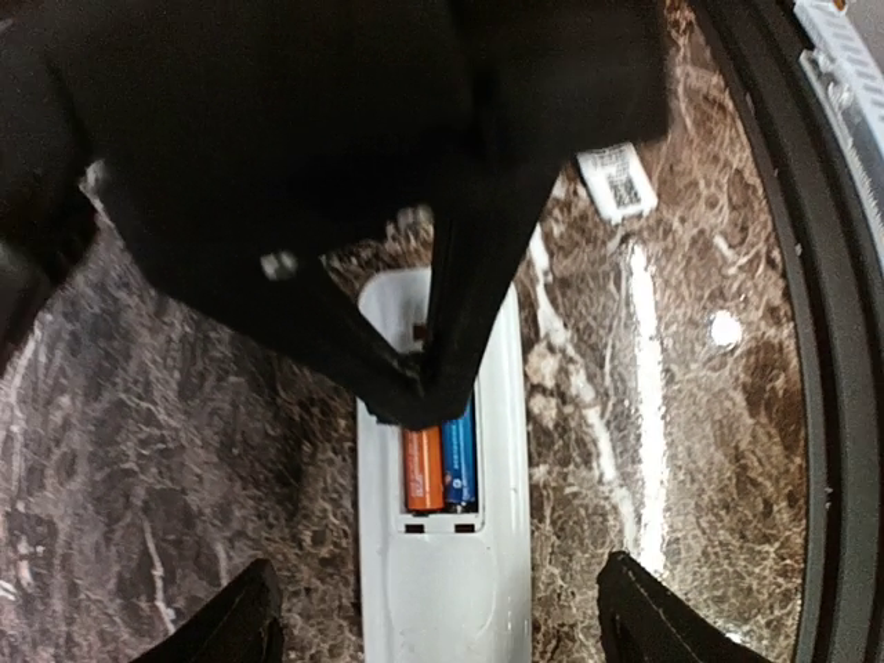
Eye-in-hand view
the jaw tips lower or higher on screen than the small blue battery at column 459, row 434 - Lower.
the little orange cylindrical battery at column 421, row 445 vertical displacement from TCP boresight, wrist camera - 0.7 centimeters up.
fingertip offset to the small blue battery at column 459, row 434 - 0.5 centimeters right, then 1.0 centimeters up, then 4.2 centimeters forward.
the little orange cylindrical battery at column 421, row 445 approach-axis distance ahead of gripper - 4.1 centimeters.
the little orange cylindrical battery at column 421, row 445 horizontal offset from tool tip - 0.5 centimeters left.
